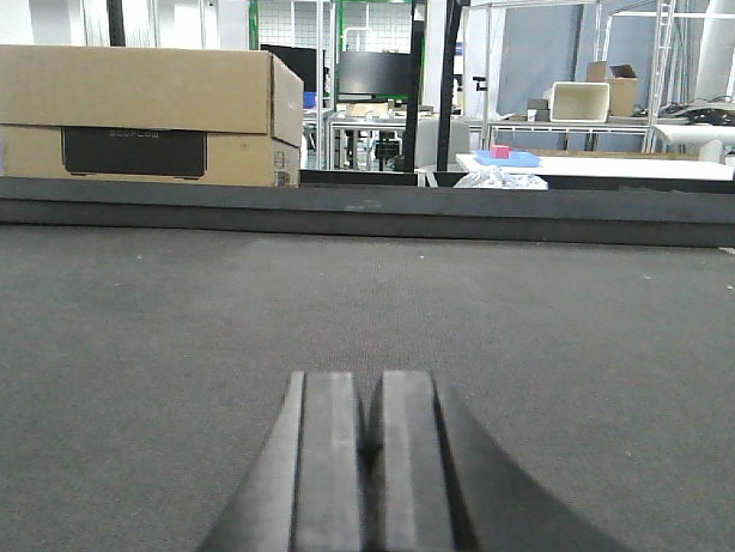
Question: Are the camera and the surface at (x=188, y=545) less than 20 cm apart?
(A) Yes
(B) No
Answer: (B) No

Question: Along the camera's depth axis, how much farther is the surface at (x=40, y=254) than the surface at (x=672, y=484)?
(A) 94.1 cm
(B) 46.0 cm
(C) 394.1 cm
(D) 192.6 cm
Answer: (B) 46.0 cm

Question: how far the surface at (x=672, y=484) from the surface at (x=261, y=162)
(A) 29.5 cm
(B) 47.6 cm
(C) 76.6 cm
(D) 123.2 cm
Answer: (C) 76.6 cm

